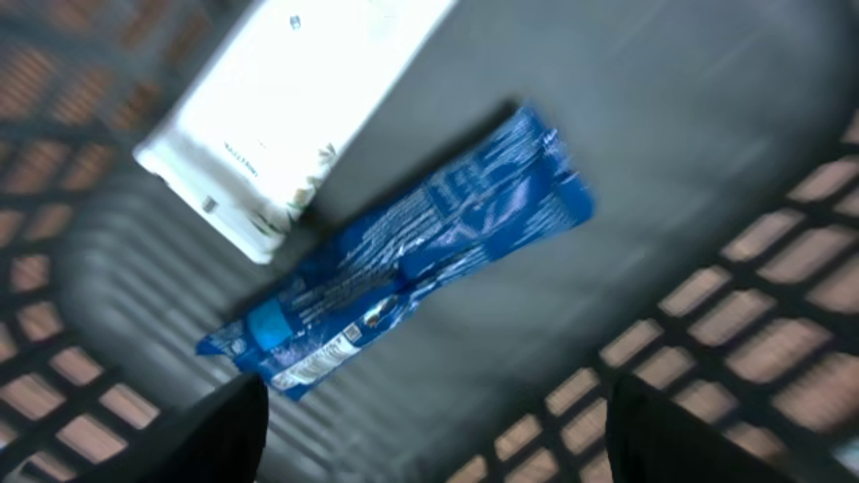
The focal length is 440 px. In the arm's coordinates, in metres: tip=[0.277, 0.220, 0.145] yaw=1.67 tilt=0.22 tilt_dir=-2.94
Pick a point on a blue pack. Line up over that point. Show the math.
Blue pack: pixel (505, 196)
Where the gripper would land: (434, 263)
Gap right in the image ≈ 0.030 m
Gap up in the image ≈ 0.030 m
Image right, in the arm's axes = (cos(yaw), sin(yaw)) = (cos(1.67), sin(1.67)) = (-0.099, 0.995)
Image up, in the arm's axes = (-sin(yaw), cos(yaw)) = (-0.995, -0.099)
Move = gap right × image right + gap up × image up = 0.030 × (-0.099, 0.995) + 0.030 × (-0.995, -0.099) = (-0.033, 0.027) m
Goal = tip + move = (0.277, 0.220) + (-0.033, 0.027) = (0.244, 0.247) m
Distance to move = √((-0.033)² + 0.027²) = 0.043 m
Lined up before the move (within 0.02 m)? 0.043 ≥ 0.02, so no
